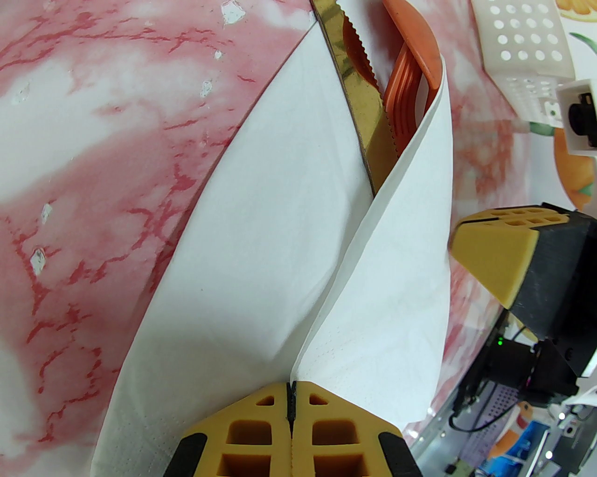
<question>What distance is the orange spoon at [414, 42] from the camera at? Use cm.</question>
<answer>About 8.9 cm.</answer>
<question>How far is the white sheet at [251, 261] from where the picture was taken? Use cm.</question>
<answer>About 7.6 cm from the camera.</answer>
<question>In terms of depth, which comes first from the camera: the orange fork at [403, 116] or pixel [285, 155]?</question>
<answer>Pixel [285, 155] is closer.</answer>
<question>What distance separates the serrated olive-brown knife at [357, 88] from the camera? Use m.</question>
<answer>0.089 m or so.</answer>
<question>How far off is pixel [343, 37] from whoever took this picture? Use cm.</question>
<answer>I'd estimate 8.2 cm.</answer>
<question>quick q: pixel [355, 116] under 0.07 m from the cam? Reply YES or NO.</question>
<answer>NO</answer>
